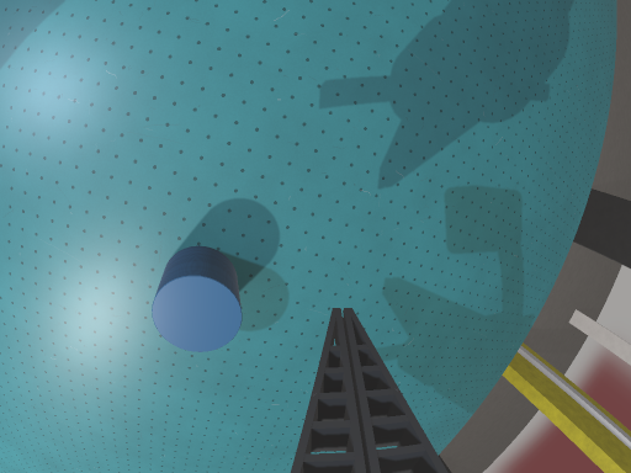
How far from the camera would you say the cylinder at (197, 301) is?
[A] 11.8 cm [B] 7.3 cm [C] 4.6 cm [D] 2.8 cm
[A] 11.8 cm
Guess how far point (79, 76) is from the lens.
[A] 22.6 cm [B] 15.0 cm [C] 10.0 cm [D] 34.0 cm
[C] 10.0 cm
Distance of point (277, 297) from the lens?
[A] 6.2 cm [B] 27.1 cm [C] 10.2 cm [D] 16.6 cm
[D] 16.6 cm
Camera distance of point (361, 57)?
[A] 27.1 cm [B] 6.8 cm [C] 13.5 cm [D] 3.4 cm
[C] 13.5 cm
